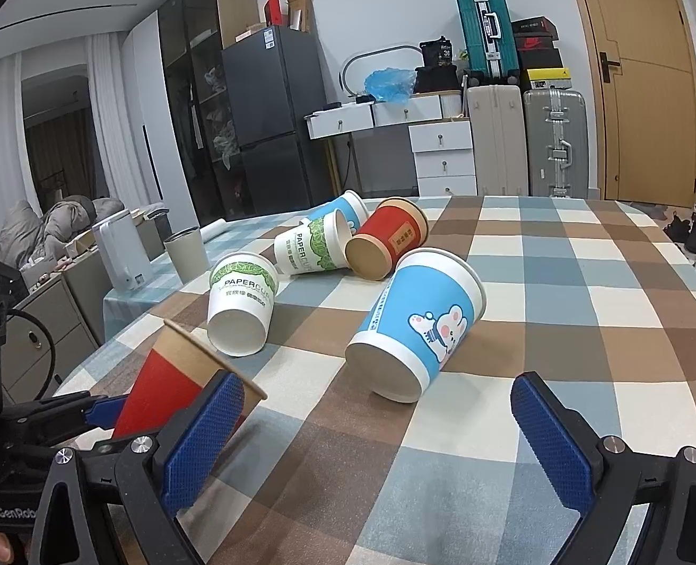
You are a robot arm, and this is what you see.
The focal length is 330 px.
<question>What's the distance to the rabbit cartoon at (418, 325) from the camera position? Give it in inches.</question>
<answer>The depth is 7.0 in.</answer>
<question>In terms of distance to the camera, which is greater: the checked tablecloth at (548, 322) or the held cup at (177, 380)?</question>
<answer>That would be the checked tablecloth.</answer>
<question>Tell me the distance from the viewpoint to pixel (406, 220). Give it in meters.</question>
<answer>Its depth is about 0.350 m.</answer>
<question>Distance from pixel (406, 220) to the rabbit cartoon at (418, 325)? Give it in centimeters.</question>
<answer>Around 19.7 cm.</answer>
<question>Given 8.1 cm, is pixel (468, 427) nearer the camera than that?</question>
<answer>no</answer>
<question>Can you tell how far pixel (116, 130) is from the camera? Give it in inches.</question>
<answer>Roughly 92.9 in from the viewpoint.</answer>
